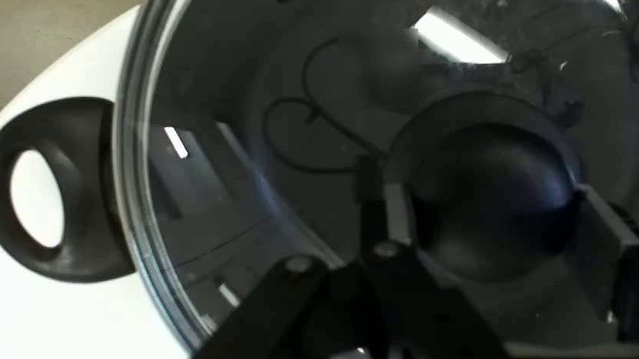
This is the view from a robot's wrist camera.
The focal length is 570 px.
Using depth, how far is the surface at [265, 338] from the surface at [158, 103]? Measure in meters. 0.156 m
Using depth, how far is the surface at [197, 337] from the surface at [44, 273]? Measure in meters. 0.074 m
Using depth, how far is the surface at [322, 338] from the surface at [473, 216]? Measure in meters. 0.062 m
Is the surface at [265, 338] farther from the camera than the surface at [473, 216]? no
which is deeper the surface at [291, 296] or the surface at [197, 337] the surface at [197, 337]
